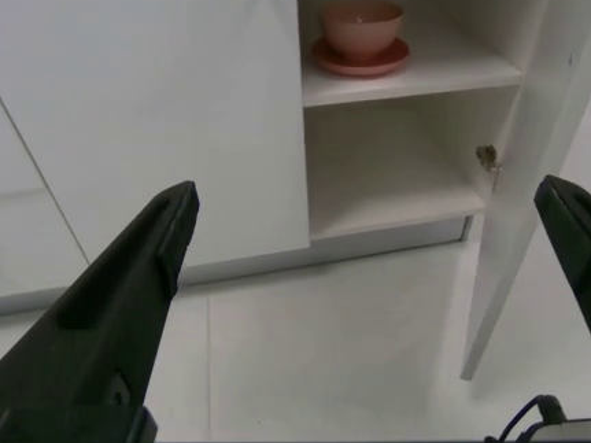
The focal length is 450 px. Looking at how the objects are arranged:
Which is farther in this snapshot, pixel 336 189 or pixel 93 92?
pixel 336 189

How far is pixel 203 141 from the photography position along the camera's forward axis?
0.667 meters

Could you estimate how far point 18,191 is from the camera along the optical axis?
68.7 centimetres

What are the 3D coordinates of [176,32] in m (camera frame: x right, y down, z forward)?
(-0.143, -0.230, 0.568)

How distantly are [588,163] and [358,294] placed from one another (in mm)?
781

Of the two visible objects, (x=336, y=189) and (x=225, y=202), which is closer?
(x=225, y=202)

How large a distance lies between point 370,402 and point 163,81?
568 millimetres

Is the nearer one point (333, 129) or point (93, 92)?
point (93, 92)

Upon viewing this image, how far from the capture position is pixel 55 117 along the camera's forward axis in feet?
2.044

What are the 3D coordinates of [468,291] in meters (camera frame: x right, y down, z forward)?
(0.340, 0.138, 0.855)

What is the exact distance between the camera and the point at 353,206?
2.921 feet

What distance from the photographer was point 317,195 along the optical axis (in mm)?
914

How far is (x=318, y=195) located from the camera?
0.914 m

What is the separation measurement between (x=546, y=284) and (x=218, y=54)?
0.733 metres

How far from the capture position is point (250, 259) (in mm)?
890

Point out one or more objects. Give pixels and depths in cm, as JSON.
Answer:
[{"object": "red bowl", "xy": [361, 26], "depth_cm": 68.1}, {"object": "matching plate", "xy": [361, 62], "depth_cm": 70.9}]

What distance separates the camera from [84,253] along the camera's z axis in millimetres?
772

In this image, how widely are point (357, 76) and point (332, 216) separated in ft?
0.911
